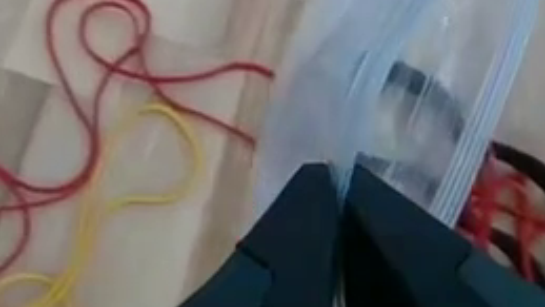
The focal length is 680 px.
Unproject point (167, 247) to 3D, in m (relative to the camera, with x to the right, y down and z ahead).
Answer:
(-0.038, 0.033, 0.253)

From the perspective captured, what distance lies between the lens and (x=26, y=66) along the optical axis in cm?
25.0

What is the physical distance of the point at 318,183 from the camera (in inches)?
3.77

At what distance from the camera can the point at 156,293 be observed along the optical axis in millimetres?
250

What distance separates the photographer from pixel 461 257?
0.241ft

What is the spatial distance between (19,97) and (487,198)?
0.616 feet

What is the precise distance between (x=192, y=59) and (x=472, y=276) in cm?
21.0

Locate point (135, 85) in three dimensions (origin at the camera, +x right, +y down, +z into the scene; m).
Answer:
(-0.052, -0.026, 0.260)

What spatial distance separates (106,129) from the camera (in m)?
0.254

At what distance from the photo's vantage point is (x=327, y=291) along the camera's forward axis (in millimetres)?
67

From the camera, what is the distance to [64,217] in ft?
0.806

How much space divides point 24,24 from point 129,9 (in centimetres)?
4.0

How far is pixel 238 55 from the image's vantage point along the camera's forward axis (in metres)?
0.272

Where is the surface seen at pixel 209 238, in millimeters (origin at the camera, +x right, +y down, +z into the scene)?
(-23, 31, 257)

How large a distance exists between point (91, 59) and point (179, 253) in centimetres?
8.0

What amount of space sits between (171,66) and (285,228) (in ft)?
0.633

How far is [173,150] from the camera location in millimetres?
259
